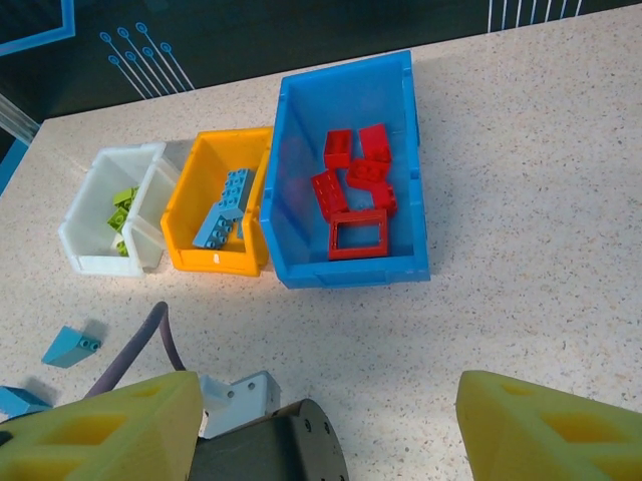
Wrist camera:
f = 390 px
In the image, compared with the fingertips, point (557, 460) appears lower.
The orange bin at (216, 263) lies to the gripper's left.
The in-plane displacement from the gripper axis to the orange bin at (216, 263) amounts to 0.13m left and 0.15m down.
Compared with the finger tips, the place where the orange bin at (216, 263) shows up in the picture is higher.
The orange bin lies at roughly 0.46m from the camera.
